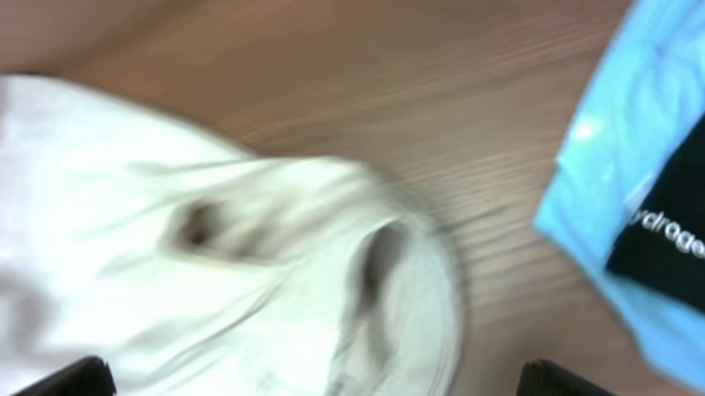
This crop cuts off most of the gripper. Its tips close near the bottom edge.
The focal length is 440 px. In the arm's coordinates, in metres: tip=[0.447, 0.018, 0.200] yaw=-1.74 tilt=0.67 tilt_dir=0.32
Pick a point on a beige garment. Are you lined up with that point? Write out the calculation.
Beige garment: pixel (245, 272)
Spot straight below the gripper: (424, 319)
Error right in the picture ≈ -0.137 m
Error up in the picture ≈ 0.033 m
Picture right, in the arm's axes = (cos(yaw), sin(yaw)) = (cos(-1.74), sin(-1.74)) = (-0.168, -0.986)
Picture up, in the arm's axes = (-sin(yaw), cos(yaw)) = (0.986, -0.168)
Move = error right × picture right + error up × picture up = -0.137 × (-0.168, -0.986) + 0.033 × (0.986, -0.168) = (0.056, 0.130) m
Goal = tip + move = (0.447, 0.018) + (0.056, 0.130) = (0.503, 0.148) m
Distance to move = √(0.056² + 0.130²) = 0.142 m
Lined up (within 0.02 m)? 0.142 ≥ 0.02, so no
